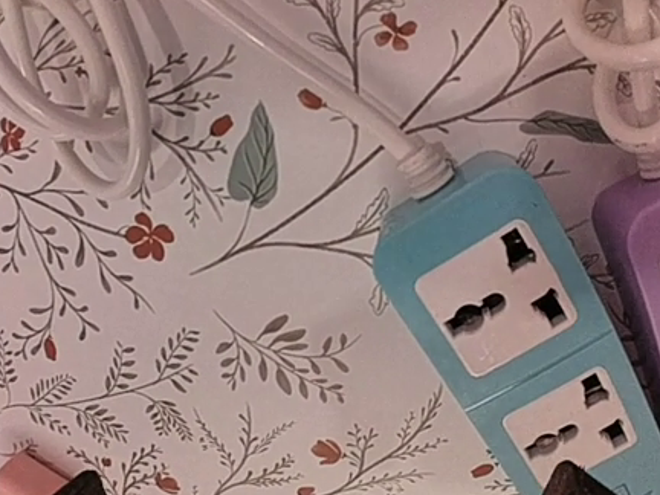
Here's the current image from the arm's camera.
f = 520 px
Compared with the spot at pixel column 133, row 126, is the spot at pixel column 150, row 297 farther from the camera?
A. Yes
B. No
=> A
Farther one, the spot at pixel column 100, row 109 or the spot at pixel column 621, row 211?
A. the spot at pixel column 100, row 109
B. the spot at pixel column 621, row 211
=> A
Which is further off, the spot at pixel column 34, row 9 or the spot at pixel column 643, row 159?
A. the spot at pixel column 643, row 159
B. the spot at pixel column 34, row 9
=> B
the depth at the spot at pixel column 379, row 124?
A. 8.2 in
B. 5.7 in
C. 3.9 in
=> B
